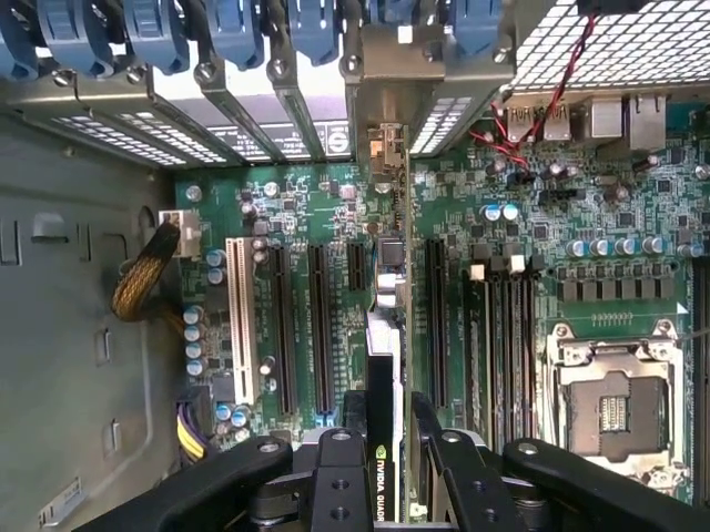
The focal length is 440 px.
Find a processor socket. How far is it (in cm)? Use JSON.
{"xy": [616, 410], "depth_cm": 23.6}
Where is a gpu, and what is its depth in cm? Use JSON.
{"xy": [387, 316], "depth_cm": 16.2}
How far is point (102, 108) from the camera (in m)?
0.128
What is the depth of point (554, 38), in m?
0.142
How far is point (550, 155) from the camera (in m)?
0.225
